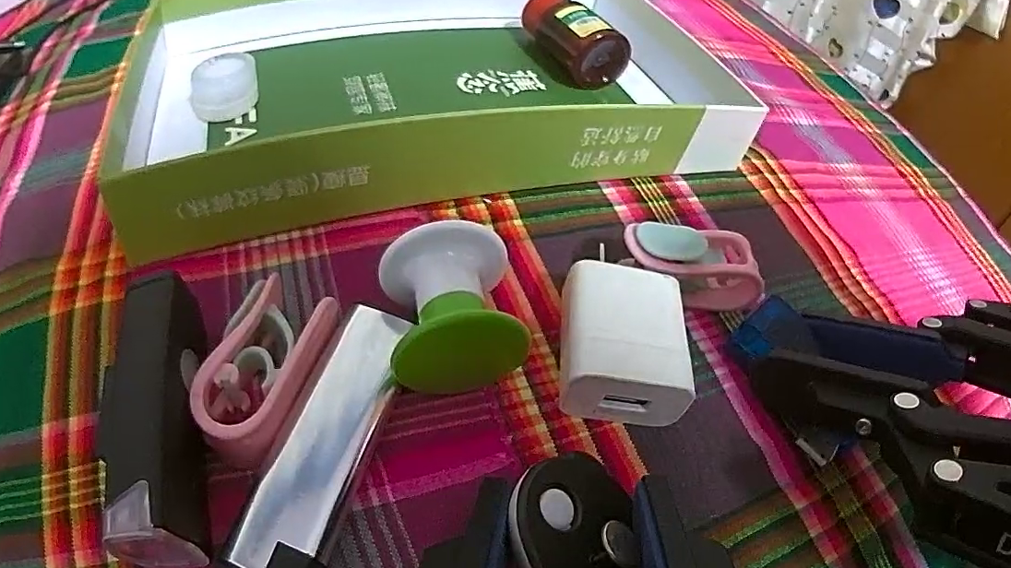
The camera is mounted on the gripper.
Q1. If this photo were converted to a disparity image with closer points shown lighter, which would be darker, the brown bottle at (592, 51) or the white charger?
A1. The brown bottle

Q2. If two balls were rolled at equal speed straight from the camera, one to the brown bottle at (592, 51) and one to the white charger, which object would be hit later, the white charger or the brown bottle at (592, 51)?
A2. The brown bottle

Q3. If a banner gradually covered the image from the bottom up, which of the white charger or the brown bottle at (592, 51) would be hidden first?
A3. The white charger

